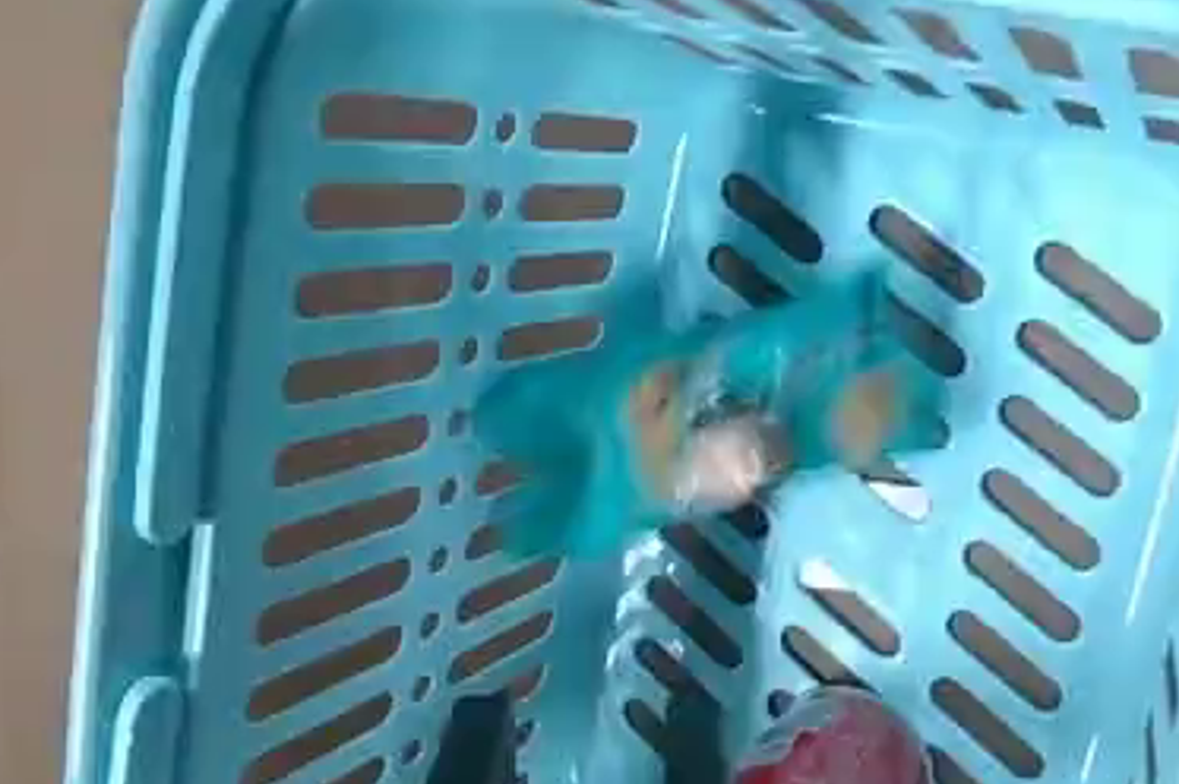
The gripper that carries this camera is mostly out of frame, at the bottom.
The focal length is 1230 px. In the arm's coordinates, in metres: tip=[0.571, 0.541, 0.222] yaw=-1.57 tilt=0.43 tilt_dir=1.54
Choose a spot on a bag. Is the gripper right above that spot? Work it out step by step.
Bag: pixel (719, 418)
Going straight down, the gripper lands at: (942, 451)
Gap right in the picture ≈ -0.053 m
Gap up in the picture ≈ 0.012 m
Picture right, in the arm's axes = (cos(yaw), sin(yaw)) = (cos(-1.57), sin(-1.57)) = (0.001, -1.000)
Picture up, in the arm's axes = (-sin(yaw), cos(yaw)) = (1.000, 0.001)
Move = gap right * picture right + gap up * picture up = -0.053 * (0.001, -1.000) + 0.012 * (1.000, 0.001) = (0.012, 0.053) m
Target = tip + move = (0.571, 0.541) + (0.012, 0.053) = (0.583, 0.594) m
Length of the move = sqrt(0.012^2 + 0.053^2) = 0.054 m
Lined up (within 0.02 m)? 0.054 >= 0.02, so no
